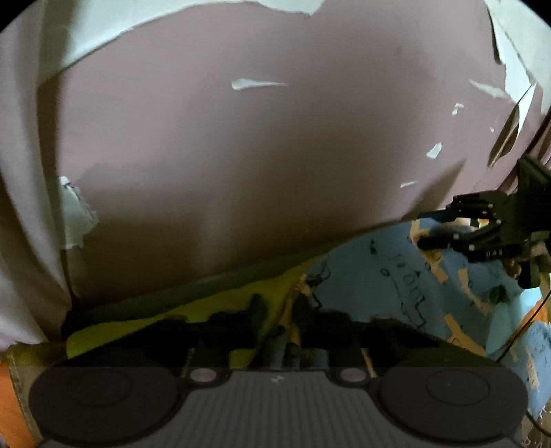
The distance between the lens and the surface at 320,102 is 0.15m.
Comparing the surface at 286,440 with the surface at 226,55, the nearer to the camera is the surface at 286,440.
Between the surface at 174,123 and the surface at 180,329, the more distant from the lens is the surface at 174,123.
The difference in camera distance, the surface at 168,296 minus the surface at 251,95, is 0.08m.
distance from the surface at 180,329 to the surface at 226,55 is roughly 0.12m
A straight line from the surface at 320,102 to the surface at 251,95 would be 0.05m long.
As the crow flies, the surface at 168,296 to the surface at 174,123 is 0.14m.
